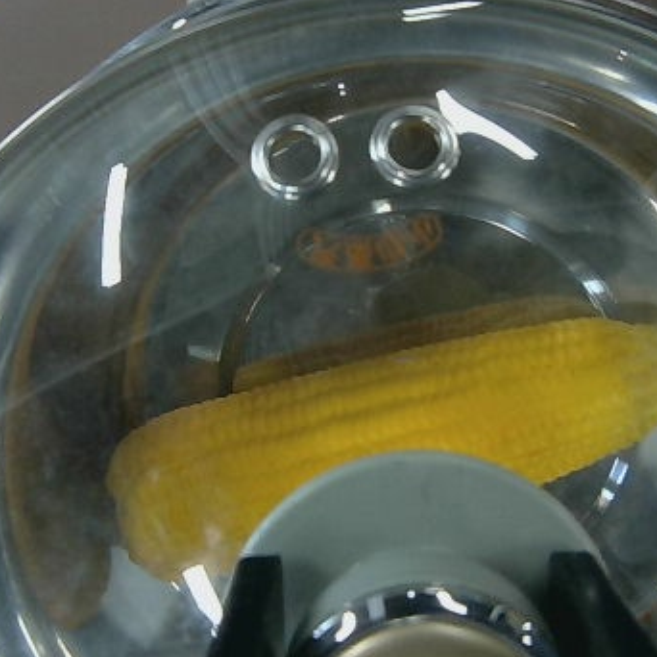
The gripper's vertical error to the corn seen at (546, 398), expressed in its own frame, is 19 millimetres up.
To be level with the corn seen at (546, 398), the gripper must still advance 75 millimetres.
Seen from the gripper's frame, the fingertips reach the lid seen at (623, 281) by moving 61 millimetres right, 49 millimetres up and 82 millimetres forward.
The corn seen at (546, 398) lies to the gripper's right.
